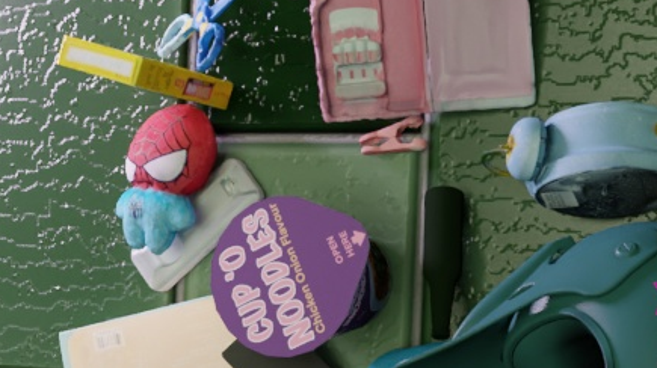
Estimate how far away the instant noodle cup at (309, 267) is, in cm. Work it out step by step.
Edge pixels: (210, 279), (388, 279)
Physical size parallel to the image plane ≈ 14.1 cm
Size in pixels = 388 − 210 = 178 px
Focal length ≈ 1390 px
Depth = focal length × physical size ÷ size in pixels = 1390 × 14.1 ÷ 178 = 110.1 cm
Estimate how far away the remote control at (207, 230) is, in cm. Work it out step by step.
Edge pixels: (143, 280), (251, 173)
Physical size parallel to the image plane ≈ 13.1 cm
Size in pixels = √((251 − 143)² + (280 − 173)²) = 152 px
Depth = focal length × physical size ÷ size in pixels = 1390 × 13.1 ÷ 152 = 119.8 cm
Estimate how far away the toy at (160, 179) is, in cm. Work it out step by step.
Edge pixels: (187, 103), (138, 251)
Physical size parallel to the image plane ≈ 13.3 cm
Size in pixels = √((187 − 138)² + (251 − 103)²) = 156 px
Depth = focal length × physical size ÷ size in pixels = 1390 × 13.3 ÷ 156 = 118.5 cm
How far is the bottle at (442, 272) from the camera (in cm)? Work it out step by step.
Edge pixels: (445, 185), (439, 341)
Physical size parallel to the image plane ≈ 12.3 cm
Size in pixels = √((445 − 439)² + (341 − 185)²) = 156 px
Depth = focal length × physical size ÷ size in pixels = 1390 × 12.3 ÷ 156 = 109.6 cm
